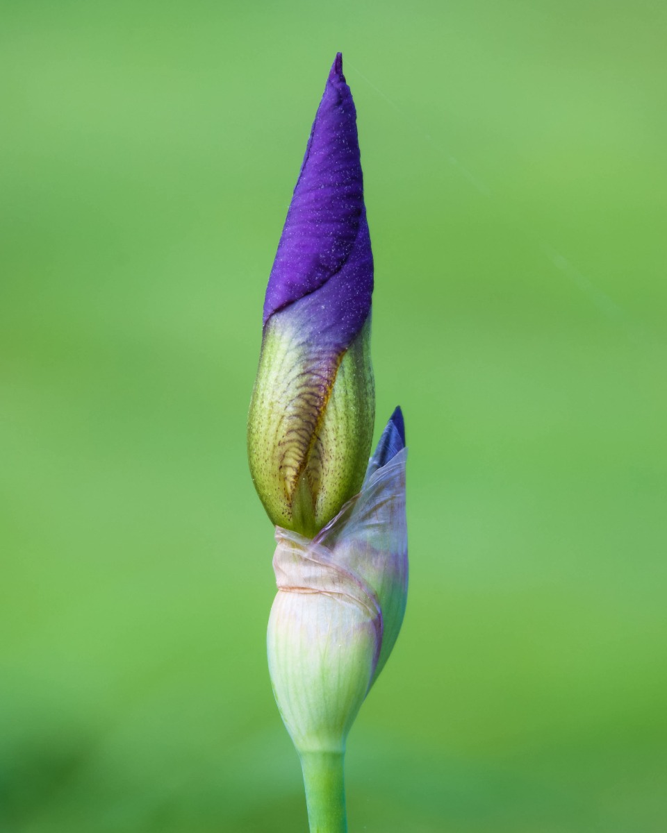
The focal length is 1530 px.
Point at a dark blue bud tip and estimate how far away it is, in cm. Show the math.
Position in the image: (389, 441)
Edge pixels: (367, 476), (401, 411)
Span in the image = sqrt((401 - 367)^2 + (476 - 411)^2) = 73 px
Real span ≈ 1.2 cm
Depth = focal length * real span / span in the image = 1530 * 1.2 / 73 = 25.2 cm
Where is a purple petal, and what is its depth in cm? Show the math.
Position in the image: (326, 228)
Edge pixels: (321, 343), (338, 53)
Span in the image = sqrt((338 - 321)^2 + (343 - 53)^2) = 290 px
Real span ≈ 4.4 cm
Depth = focal length * real span / span in the image = 1530 * 4.4 / 290 = 23.2 cm
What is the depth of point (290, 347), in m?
0.230
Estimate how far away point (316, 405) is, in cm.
22.9
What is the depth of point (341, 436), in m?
0.231
